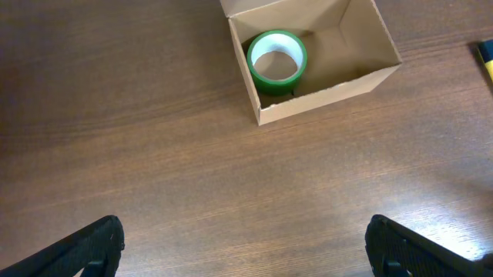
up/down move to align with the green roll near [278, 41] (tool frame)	3.8 cm up
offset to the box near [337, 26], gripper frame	15.9 cm right, 5.8 cm up, 41.1 cm forward
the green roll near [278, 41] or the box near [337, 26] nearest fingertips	green roll
